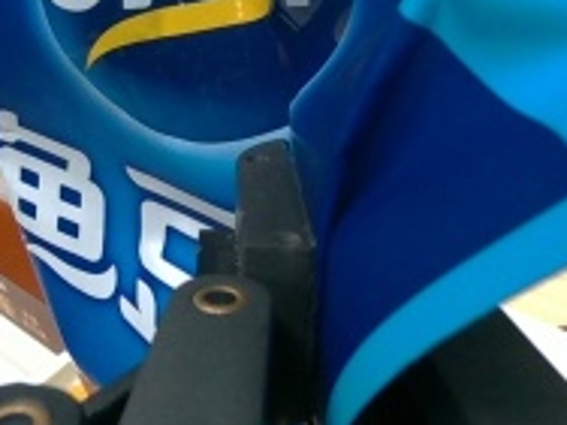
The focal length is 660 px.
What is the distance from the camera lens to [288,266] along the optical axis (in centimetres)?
8.0

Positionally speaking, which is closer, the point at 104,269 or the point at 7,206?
the point at 104,269

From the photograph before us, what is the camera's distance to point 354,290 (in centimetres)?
7.2

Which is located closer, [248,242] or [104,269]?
[248,242]

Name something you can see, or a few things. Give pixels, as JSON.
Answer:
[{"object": "pouch", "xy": [203, 19]}]

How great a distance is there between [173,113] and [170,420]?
3.02 inches

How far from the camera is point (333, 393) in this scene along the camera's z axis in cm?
7.5

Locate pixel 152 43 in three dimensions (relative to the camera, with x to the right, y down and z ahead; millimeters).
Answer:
(-24, -31, 117)

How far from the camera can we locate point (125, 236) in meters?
0.147

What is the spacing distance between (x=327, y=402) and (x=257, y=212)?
0.025m

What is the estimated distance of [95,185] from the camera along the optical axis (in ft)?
0.469

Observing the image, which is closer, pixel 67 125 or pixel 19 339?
pixel 67 125

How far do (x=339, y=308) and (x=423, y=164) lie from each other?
0.067ft

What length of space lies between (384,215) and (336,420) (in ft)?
0.078

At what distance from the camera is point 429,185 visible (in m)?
0.062

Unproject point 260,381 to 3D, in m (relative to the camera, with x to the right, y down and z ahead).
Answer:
(-0.002, 0.015, 0.062)

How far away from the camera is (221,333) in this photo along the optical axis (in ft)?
0.221

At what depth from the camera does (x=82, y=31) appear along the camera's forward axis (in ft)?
0.401
